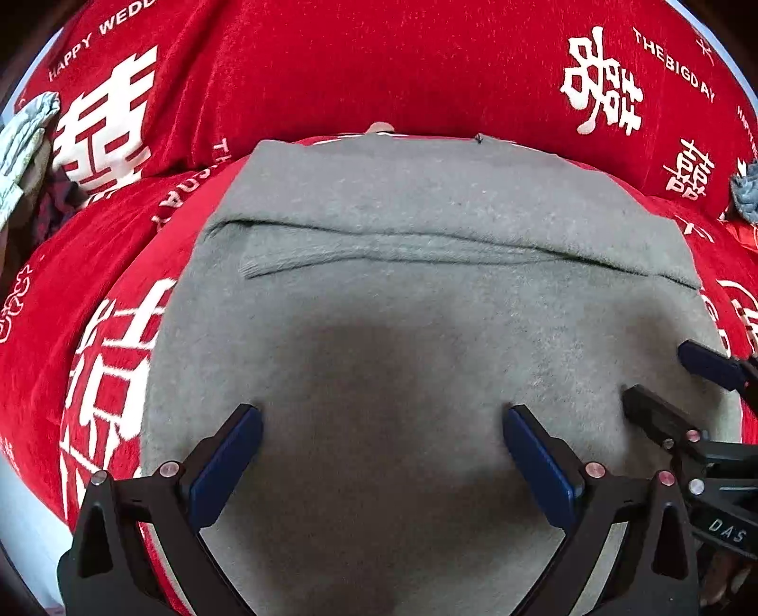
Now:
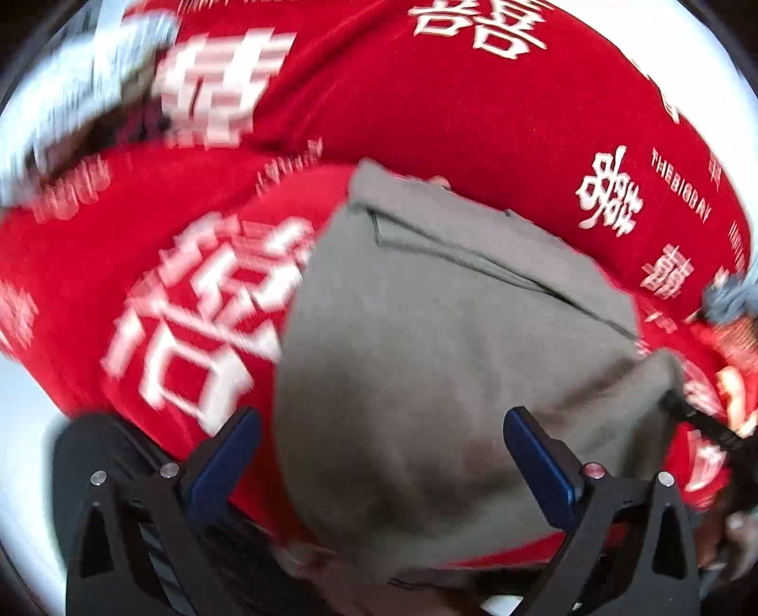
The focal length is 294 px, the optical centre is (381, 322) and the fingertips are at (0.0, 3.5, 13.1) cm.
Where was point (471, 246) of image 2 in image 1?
[407, 223]
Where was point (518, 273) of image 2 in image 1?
[505, 242]
